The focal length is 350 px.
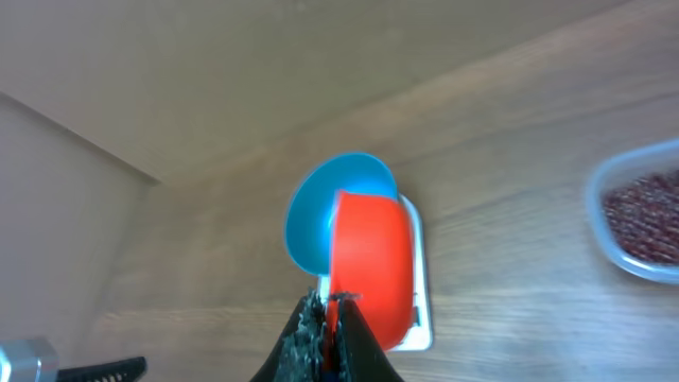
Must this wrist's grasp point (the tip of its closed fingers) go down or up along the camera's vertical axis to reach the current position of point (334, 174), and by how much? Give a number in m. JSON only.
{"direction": "up", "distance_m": 0.056}

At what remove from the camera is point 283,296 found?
1.813 feet

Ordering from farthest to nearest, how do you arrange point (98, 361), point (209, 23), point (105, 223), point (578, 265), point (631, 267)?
point (105, 223), point (98, 361), point (209, 23), point (578, 265), point (631, 267)

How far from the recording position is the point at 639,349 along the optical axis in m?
0.301

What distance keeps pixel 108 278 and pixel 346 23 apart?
88.3 centimetres

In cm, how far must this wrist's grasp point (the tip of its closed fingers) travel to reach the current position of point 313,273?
32.7

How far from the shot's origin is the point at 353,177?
0.496m

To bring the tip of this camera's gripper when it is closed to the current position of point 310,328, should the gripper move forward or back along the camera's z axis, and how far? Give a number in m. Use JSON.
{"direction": "back", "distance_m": 0.021}

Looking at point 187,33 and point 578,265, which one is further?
point 187,33

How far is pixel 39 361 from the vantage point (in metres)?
0.204

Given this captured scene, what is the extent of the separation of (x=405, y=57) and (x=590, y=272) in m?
0.399

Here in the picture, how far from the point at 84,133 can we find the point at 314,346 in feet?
3.209

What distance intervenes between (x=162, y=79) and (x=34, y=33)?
20.7cm

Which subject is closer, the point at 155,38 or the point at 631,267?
the point at 631,267

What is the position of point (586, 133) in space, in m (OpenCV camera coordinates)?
(0.300, -0.068, 0.410)

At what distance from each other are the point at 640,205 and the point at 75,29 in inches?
31.89

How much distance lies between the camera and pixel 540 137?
43.9 centimetres

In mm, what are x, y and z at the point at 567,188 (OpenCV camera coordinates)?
(265, -1, 393)

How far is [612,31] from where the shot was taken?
0.450m

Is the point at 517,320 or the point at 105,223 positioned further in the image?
the point at 105,223

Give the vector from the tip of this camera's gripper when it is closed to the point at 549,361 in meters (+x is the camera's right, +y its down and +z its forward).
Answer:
(0.206, 0.132, 0.236)

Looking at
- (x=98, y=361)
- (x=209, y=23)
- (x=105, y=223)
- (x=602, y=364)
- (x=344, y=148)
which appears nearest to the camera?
(x=602, y=364)

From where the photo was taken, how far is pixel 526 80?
19.24 inches

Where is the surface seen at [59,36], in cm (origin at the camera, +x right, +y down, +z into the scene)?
(-47.5, -26.2, 58.5)

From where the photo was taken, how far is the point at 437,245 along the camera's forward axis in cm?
45.0

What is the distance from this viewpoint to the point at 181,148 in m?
0.845

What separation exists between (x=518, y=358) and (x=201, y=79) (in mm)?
648
